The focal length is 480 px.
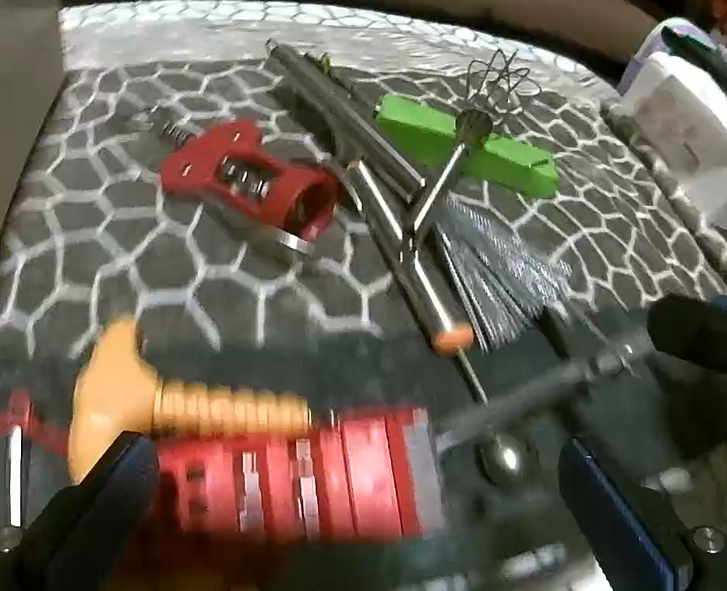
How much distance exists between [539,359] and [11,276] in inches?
9.51

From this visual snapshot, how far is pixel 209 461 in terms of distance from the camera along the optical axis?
140mm

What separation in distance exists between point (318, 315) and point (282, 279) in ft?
0.077

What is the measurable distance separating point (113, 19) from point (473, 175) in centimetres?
34.6

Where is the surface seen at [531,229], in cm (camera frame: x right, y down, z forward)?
(9.8, -3.9, 26.8)

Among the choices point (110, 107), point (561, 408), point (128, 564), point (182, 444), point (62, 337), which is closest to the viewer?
point (128, 564)

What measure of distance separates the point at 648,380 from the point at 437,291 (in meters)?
0.126

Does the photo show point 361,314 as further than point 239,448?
Yes

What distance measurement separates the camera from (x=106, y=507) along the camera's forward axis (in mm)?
79

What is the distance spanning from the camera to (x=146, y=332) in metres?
0.175

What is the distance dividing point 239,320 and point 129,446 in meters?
0.098

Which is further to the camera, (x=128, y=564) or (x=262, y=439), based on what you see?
(x=262, y=439)

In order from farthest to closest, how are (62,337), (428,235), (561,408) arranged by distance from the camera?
(428,235), (561,408), (62,337)

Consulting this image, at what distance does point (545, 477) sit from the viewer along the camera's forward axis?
173mm

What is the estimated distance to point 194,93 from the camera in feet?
0.927

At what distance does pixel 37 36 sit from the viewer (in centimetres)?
19.2

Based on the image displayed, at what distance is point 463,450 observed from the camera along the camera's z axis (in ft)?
0.556

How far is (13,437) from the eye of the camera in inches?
5.19

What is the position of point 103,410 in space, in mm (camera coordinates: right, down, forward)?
(-76, 34, 124)

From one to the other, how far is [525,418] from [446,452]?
4.2cm

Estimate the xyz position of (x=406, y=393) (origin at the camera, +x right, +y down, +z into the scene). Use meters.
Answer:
(0.017, 0.038, 0.186)

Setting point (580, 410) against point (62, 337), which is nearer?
point (62, 337)

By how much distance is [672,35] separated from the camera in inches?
13.35
